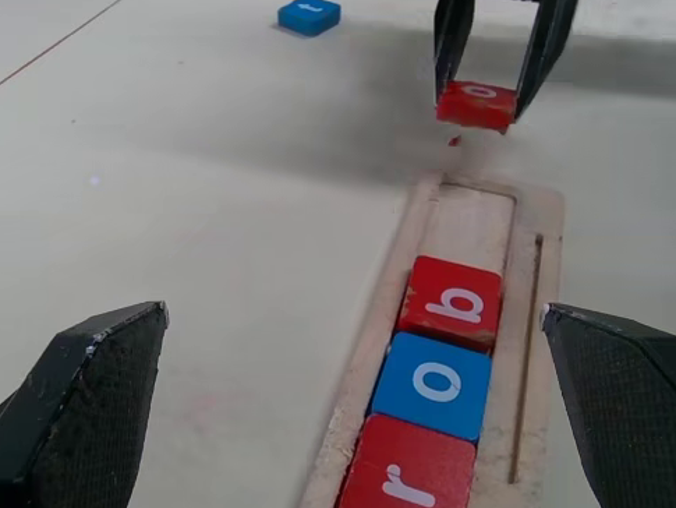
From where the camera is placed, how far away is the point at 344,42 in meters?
0.363

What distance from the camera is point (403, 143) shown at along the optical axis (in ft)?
0.905

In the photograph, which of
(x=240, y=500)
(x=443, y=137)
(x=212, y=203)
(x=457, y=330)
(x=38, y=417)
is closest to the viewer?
(x=38, y=417)

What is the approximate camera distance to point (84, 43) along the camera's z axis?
35.5 cm

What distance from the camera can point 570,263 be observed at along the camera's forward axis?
21.6 centimetres

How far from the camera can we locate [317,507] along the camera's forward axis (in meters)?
0.141

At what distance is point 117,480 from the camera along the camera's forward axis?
0.074 m

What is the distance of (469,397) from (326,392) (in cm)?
4.4

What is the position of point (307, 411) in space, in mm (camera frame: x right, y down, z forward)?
(-10, 49, 168)

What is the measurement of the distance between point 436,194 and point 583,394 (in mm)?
159

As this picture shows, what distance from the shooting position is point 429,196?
24.1 cm

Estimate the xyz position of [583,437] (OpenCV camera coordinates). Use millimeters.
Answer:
(40, 30, 90)

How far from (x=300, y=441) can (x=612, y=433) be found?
99 mm

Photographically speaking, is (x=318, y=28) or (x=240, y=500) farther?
(x=318, y=28)

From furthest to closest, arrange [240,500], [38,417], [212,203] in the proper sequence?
[212,203] > [240,500] > [38,417]

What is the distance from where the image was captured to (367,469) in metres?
0.143

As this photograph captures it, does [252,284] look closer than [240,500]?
No

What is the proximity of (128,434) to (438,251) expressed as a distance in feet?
0.510

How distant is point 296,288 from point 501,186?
4.10 inches

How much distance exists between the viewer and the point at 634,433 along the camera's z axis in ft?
0.249

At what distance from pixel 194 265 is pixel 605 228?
16.7cm

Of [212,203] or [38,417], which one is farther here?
[212,203]

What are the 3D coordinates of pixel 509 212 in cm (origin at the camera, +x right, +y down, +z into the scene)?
(7.1, -1.7, 23.3)
